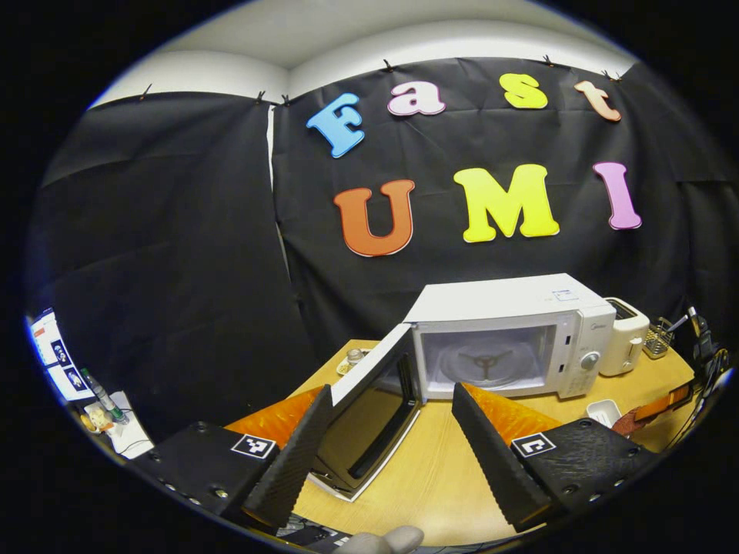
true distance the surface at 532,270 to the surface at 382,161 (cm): 70
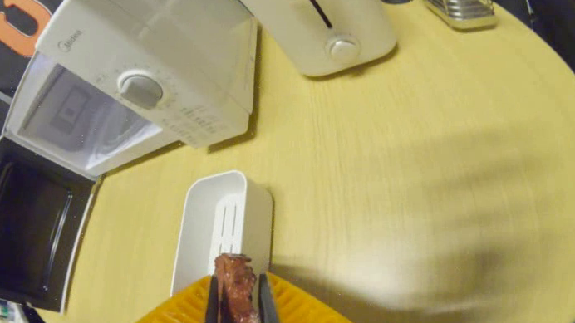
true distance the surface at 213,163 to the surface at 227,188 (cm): 9
